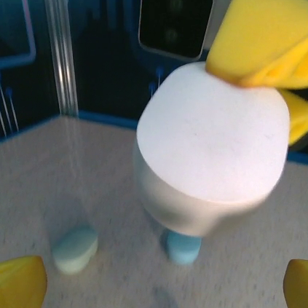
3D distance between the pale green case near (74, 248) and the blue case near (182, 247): 12.2 cm
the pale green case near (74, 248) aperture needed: 5.9 cm
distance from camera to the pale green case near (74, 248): 31.9 cm
